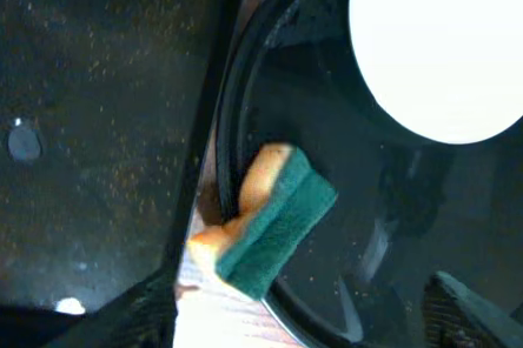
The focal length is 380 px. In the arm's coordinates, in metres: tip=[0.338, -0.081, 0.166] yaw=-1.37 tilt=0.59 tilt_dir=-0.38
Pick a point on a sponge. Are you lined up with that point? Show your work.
Sponge: pixel (240, 251)
Where the gripper would land: (209, 211)
Gap right in the picture ~ 0.013 m
Gap up in the picture ~ -0.018 m
Picture right, in the arm's axes = (cos(yaw), sin(yaw)) = (cos(-1.37), sin(-1.37)) = (0.199, -0.980)
Picture up, in the arm's axes = (-sin(yaw), cos(yaw)) = (0.980, 0.199)
Move = gap right * picture right + gap up * picture up = 0.013 * (0.199, -0.980) + (-0.018) * (0.980, 0.199) = (-0.015, -0.016) m
Target = tip + move = (0.338, -0.081) + (-0.015, -0.016) = (0.323, -0.097) m
Distance to move = sqrt((-0.015)**2 + (-0.016)**2) = 0.022 m
Lined up (within 0.02 m)? 0.022 >= 0.02, so no
